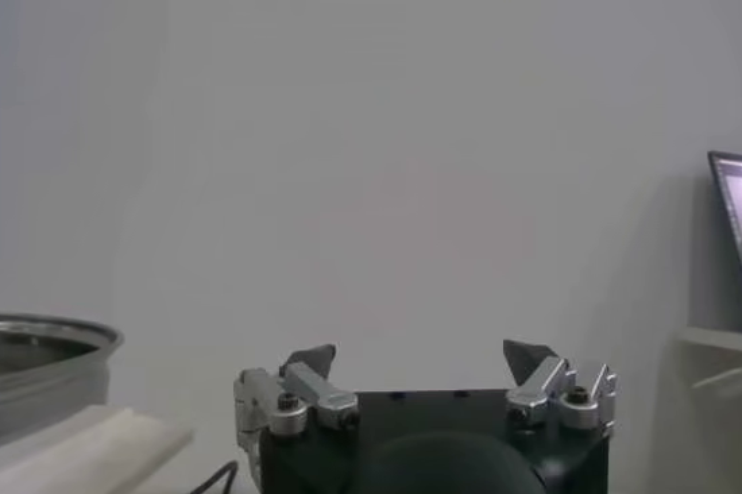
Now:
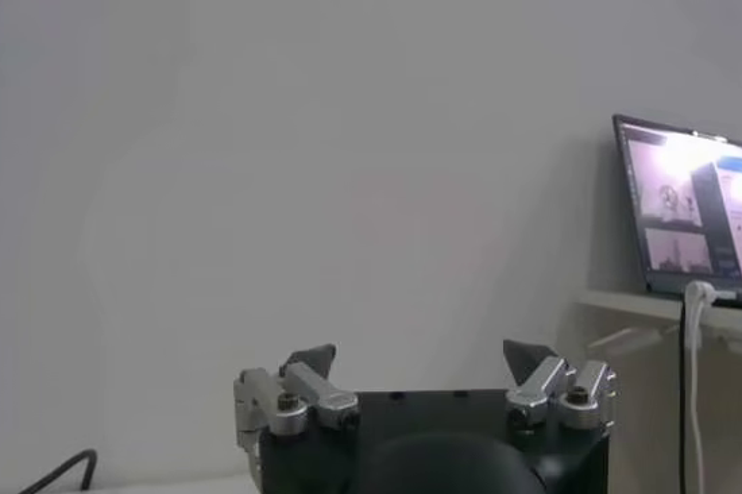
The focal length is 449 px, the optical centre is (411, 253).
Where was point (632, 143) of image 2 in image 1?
[730, 179]
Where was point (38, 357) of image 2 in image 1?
[195, 378]
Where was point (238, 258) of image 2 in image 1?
[356, 295]
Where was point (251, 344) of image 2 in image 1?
[366, 374]
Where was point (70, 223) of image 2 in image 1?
[224, 265]
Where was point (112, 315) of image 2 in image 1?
[252, 344]
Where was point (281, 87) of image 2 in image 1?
[393, 143]
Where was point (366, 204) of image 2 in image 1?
[468, 245]
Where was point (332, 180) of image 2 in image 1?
[437, 223]
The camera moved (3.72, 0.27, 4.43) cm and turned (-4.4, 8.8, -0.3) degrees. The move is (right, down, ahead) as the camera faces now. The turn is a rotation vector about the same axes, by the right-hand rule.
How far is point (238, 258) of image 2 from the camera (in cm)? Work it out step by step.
Same point in image 1: (356, 295)
Lens distortion: small
With the camera's turn undone = (356, 295) rotated by (4.4, -8.8, 0.3) degrees = (284, 261)
Disparity in x = 284 - 238 = 46 px
Pixels from centre = 284 - 411 = -127 px
Depth = (focal length * move right - pixels from centre * move ahead) / disparity = (449 * 3.72 - (-127) * 4.43) / 46 = (1670.28 - (-562.61)) / 46 = 2232.89 / 46 = 48.5 cm
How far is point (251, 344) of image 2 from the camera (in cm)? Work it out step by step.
Same point in image 1: (366, 374)
Lens distortion: small
With the camera's turn undone = (366, 374) rotated by (4.4, -8.8, 0.3) degrees = (296, 340)
Disparity in x = 296 - 251 = 45 px
Pixels from centre = 296 - 411 = -115 px
Depth = (focal length * move right - pixels from centre * move ahead) / disparity = (449 * 3.72 - (-115) * 4.43) / 45 = (1670.28 - (-509.45)) / 45 = 2179.73 / 45 = 48.4 cm
